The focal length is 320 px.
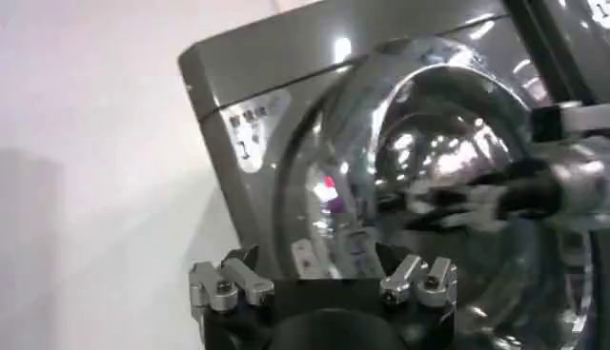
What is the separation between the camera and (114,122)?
1.210 meters

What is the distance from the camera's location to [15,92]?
3.851 feet

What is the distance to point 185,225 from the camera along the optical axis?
1.183 metres

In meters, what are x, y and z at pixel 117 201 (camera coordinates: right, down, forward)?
(-0.688, 0.096, 1.161)

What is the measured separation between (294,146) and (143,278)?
36.47 inches

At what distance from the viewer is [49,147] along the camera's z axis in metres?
1.157

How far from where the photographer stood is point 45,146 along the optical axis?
1155 mm

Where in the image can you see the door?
[429,170]

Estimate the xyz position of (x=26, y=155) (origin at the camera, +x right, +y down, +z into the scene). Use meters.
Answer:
(-1.010, -0.073, 1.139)

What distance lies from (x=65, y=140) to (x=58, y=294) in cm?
55.3

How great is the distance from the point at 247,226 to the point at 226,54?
29.7cm

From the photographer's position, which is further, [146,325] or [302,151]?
[146,325]

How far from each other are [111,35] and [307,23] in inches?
43.13

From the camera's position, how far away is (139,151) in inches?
47.44

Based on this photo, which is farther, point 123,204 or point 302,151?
point 123,204

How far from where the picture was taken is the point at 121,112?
1221 mm

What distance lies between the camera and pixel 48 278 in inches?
42.50
